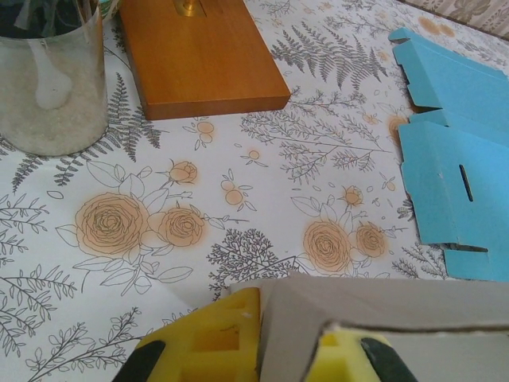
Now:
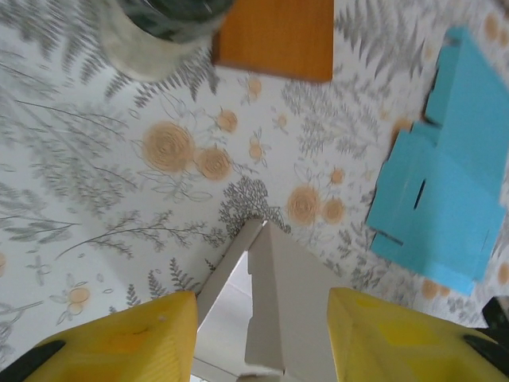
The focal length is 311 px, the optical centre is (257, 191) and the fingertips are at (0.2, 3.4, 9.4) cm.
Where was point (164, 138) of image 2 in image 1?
[103, 212]
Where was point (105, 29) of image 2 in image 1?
out of view
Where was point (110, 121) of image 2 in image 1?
[23, 211]
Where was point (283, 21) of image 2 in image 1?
[210, 56]
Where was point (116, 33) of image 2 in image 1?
out of view
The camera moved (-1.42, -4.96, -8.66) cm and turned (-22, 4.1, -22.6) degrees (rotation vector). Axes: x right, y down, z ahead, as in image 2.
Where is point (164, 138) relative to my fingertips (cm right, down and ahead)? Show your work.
Same point in image 1: (103, 212)
Lens distortion: small
With the camera's turn undone = (103, 212) rotated by (22, -4.1, 22.6) degrees = (88, 14)
Parallax in y = 14 - 138 = -124 px
Pixels from centre = 14 - 191 = -177 px
Depth = (focal length · move down - pixels from centre · move ahead) / parallax = (311 · (-4.96) - (-177) · (-8.66)) / (-124) = (-1542.56 - 1532.82) / (-124) = -3075.38 / (-124) = 24.8 cm
Right of the camera = (x - centre x) · depth / focal length = (164 - 257) · 24.8 / 311 = -7.4 cm
Down from the camera = (y - centre y) · depth / focal length = (138 - 191) · 24.8 / 311 = -4.2 cm
Offset = (right, down, depth) - fingertips = (-7.4, -4.2, 24.8) - (0.2, 3.4, 9.4) = (-7.6, -7.6, 15.4) cm
Is that point where the fingertips would close? no
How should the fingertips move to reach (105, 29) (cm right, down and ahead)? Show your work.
Same point in image 1: out of view, so can't triangulate
Depth by eye ≈ 19.8 cm
Right of the camera ≈ -9.8 cm
Down from the camera ≈ -10.4 cm
Offset = (right, down, depth) - fingertips = (-9.8, -10.4, 19.8) - (0.2, 3.4, 9.4) = (-10.0, -13.8, 10.4) cm
Is that point where the fingertips would close? no
